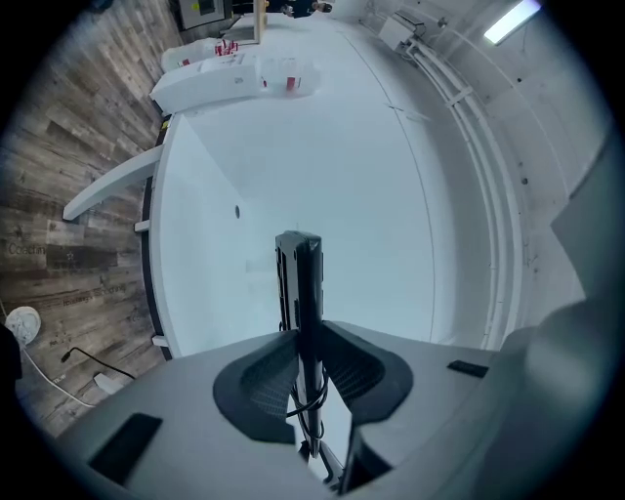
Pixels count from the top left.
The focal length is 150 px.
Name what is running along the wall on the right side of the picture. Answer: White pipes
what depth is point column 370, row 152 at Answer: approximately 1.029 m
How far back from the lens is the desk at column 341, row 214? Answer: approximately 0.957 m
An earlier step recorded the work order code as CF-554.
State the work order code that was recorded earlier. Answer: CF-554
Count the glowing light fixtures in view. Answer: One
Point column 420, row 223 — depth? Answer: approximately 1.116 m
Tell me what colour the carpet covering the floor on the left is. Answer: It's not carpet; it's brown wood-look planks
